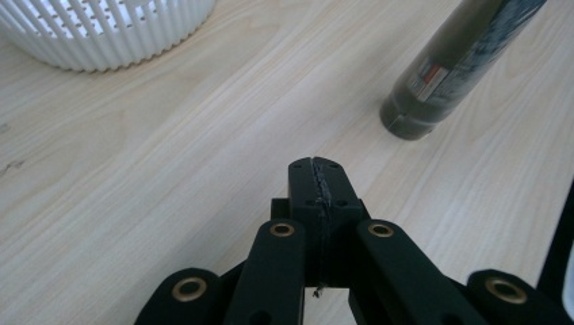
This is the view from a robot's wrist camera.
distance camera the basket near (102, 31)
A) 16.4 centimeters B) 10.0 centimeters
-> A
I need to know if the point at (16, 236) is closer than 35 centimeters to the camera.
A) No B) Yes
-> B
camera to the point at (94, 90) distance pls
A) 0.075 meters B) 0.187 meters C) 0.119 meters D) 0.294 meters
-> B
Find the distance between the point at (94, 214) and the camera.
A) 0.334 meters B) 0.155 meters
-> B
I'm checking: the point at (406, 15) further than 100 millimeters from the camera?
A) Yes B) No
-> A
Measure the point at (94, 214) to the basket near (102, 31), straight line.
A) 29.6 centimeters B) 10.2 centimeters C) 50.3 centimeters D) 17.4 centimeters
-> B
